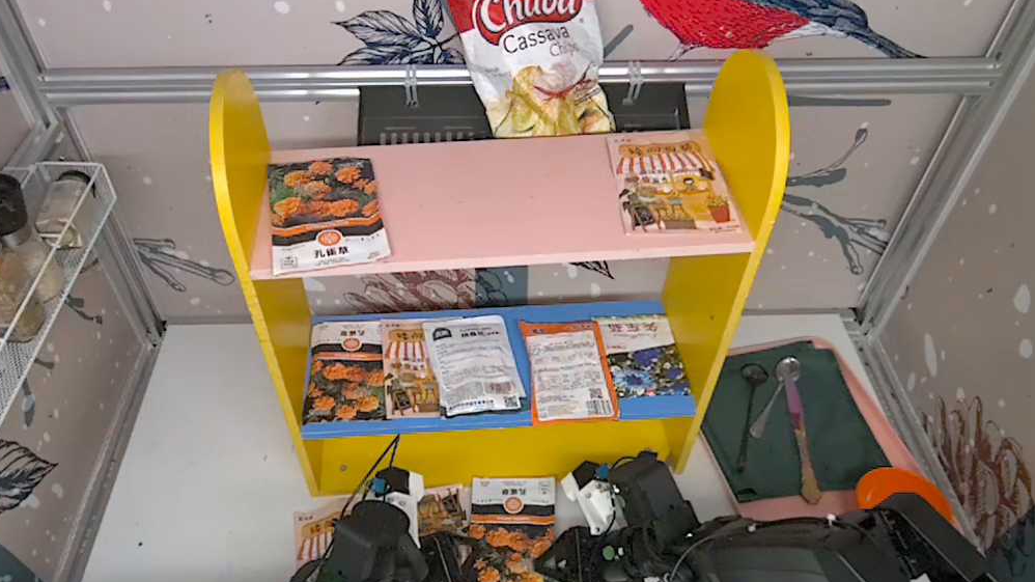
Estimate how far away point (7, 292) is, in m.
0.740
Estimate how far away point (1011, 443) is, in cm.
95.9
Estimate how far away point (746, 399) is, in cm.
112.2
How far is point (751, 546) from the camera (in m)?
0.644
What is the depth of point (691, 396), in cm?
93.7
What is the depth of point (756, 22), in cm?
93.6
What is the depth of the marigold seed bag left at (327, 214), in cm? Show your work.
Endpoints: (272, 218), (382, 209)
Physical size ~ 11.3 cm
Apparent size = sqrt((382 - 272)**2 + (218 - 209)**2) = 110 px
Focal length ~ 750 px
Distance from the camera = focal length * physical size / apparent size = 750 * 11.3 / 110 = 77.0 cm
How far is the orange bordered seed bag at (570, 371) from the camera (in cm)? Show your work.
Endpoints: (528, 377), (611, 365)
Physical size ~ 10.8 cm
Apparent size = sqrt((611 - 528)**2 + (377 - 365)**2) = 84 px
Distance from the camera = focal length * physical size / apparent size = 750 * 10.8 / 84 = 96.4 cm
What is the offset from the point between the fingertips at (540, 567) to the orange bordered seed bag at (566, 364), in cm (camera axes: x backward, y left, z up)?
-4.0, -3.7, 25.4
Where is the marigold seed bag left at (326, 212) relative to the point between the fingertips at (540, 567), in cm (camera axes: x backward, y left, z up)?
16.9, 23.5, 40.6
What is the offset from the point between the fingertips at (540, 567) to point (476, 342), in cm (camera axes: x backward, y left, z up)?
-5.6, 8.0, 28.4
